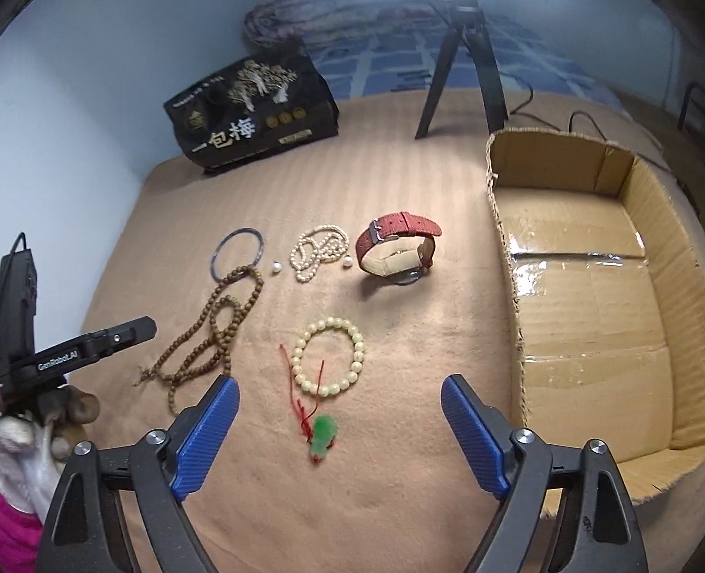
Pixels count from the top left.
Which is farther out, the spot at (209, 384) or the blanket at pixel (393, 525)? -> The spot at (209, 384).
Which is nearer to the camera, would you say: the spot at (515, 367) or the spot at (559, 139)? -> The spot at (515, 367).
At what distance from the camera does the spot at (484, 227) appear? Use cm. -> 22.5 cm.
